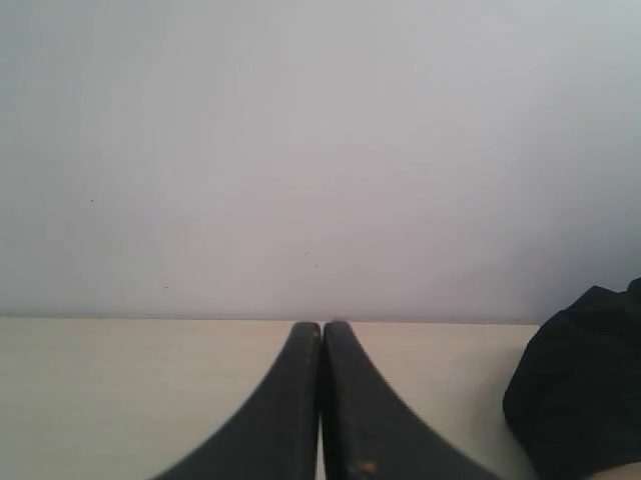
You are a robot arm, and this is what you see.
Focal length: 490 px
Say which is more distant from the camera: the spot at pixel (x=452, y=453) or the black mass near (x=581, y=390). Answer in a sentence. The black mass near (x=581, y=390) sits farther back.
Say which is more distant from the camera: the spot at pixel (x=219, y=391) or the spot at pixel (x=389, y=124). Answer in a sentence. The spot at pixel (x=389, y=124) sits farther back.
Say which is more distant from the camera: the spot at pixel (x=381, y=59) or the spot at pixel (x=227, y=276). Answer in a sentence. The spot at pixel (x=227, y=276) sits farther back.
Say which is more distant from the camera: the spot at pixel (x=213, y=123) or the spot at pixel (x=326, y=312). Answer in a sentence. The spot at pixel (x=326, y=312) sits farther back.
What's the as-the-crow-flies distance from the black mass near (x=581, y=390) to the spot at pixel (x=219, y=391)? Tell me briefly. Looks like 13.5 in.
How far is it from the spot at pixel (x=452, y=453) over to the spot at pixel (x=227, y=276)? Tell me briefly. Estimated: 24.5 in.
